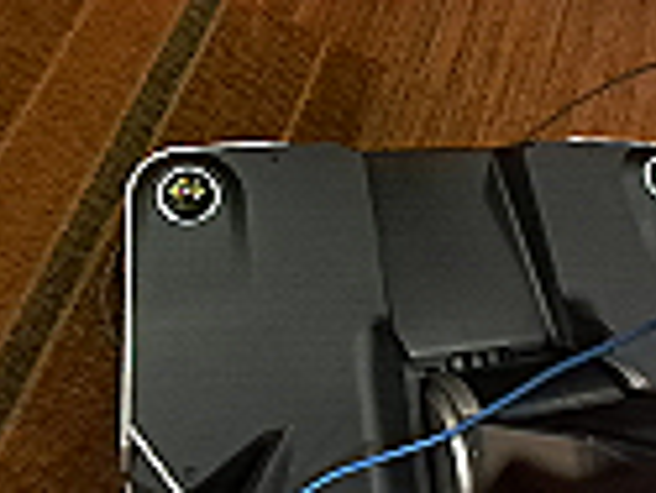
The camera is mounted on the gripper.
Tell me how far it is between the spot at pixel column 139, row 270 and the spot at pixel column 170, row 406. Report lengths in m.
Around 0.117 meters, point to point.
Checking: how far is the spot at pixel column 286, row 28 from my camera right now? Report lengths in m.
Roughly 0.797 meters.
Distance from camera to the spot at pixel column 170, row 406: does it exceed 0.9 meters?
No.
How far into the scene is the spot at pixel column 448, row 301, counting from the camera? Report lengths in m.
0.484 meters or so.
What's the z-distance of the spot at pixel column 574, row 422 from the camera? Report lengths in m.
0.300 meters, roughly.
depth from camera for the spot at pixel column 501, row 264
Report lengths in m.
Close to 0.515 meters.
